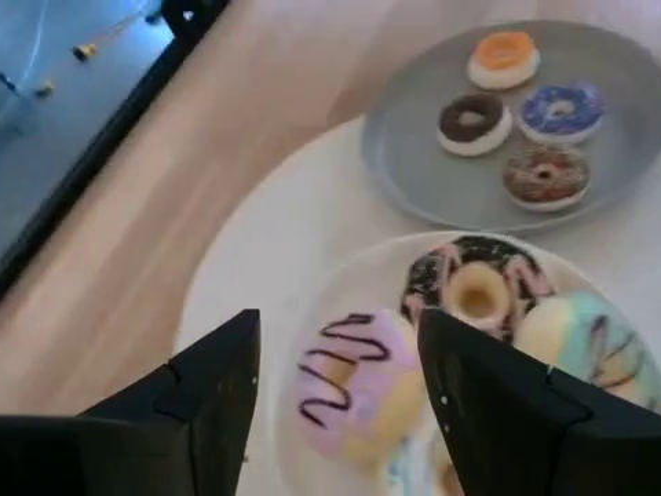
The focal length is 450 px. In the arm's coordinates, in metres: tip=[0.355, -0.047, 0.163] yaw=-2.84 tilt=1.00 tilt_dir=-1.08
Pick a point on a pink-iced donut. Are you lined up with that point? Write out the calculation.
Pink-iced donut: pixel (360, 393)
Spot straight below the gripper: (385, 440)
Offset right in the image: about -0.008 m
Offset up in the image: about 0.020 m
Image right, in the arm's axes = (cos(yaw), sin(yaw)) = (cos(-2.84), sin(-2.84)) = (-0.955, -0.297)
Image up, in the arm's axes = (-sin(yaw), cos(yaw)) = (0.297, -0.955)
Move = offset right * image right + offset up * image up = -0.008 * (-0.955, -0.297) + 0.020 * (0.297, -0.955) = (0.014, -0.017) m
Target = tip + move = (0.355, -0.047) + (0.014, -0.017) = (0.369, -0.064) m
Length of the move = sqrt(0.014^2 + (-0.017)^2) = 0.022 m
Lined up (within 0.02 m)? 0.022 >= 0.02, so no
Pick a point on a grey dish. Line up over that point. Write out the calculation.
Grey dish: pixel (442, 185)
Spot straight below the gripper: (385, 440)
Offset right in the image: about 0.059 m
Offset up in the image: about 0.176 m
Image right, in the arm's axes = (cos(yaw), sin(yaw)) = (cos(-2.84), sin(-2.84)) = (-0.955, -0.297)
Image up, in the arm's axes = (-sin(yaw), cos(yaw)) = (0.297, -0.955)
Move = offset right * image right + offset up * image up = 0.059 * (-0.955, -0.297) + 0.176 * (0.297, -0.955) = (-0.004, -0.186) m
Target = tip + move = (0.355, -0.047) + (-0.004, -0.186) = (0.351, -0.233) m
Length of the move = sqrt((-0.004)^2 + (-0.186)^2) = 0.186 m
Already lined up (within 0.02 m)? 0.186 >= 0.02, so no
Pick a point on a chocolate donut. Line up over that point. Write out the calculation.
Chocolate donut: pixel (547, 174)
Spot straight below the gripper: (385, 440)
Offset right in the image: about 0.119 m
Offset up in the image: about 0.153 m
Image right, in the arm's axes = (cos(yaw), sin(yaw)) = (cos(-2.84), sin(-2.84)) = (-0.955, -0.297)
Image up, in the arm's axes = (-sin(yaw), cos(yaw)) = (0.297, -0.955)
Move = offset right * image right + offset up * image up = 0.119 * (-0.955, -0.297) + 0.153 * (0.297, -0.955) = (-0.068, -0.181) m
Target = tip + move = (0.355, -0.047) + (-0.068, -0.181) = (0.287, -0.228) m
Length of the move = sqrt((-0.068)^2 + (-0.181)^2) = 0.193 m
Already lined up (within 0.02 m)? 0.193 >= 0.02, so no
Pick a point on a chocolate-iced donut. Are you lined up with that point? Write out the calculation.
Chocolate-iced donut: pixel (477, 117)
Spot straight below the gripper: (385, 440)
Offset right in the image: about 0.092 m
Offset up in the image: about 0.213 m
Image right, in the arm's axes = (cos(yaw), sin(yaw)) = (cos(-2.84), sin(-2.84)) = (-0.955, -0.297)
Image up, in the arm's axes = (-sin(yaw), cos(yaw)) = (0.297, -0.955)
Move = offset right * image right + offset up * image up = 0.092 * (-0.955, -0.297) + 0.213 * (0.297, -0.955) = (-0.025, -0.231) m
Target = tip + move = (0.355, -0.047) + (-0.025, -0.231) = (0.330, -0.278) m
Length of the move = sqrt((-0.025)^2 + (-0.231)^2) = 0.232 m
Lined up (within 0.02 m)? 0.232 >= 0.02, so no
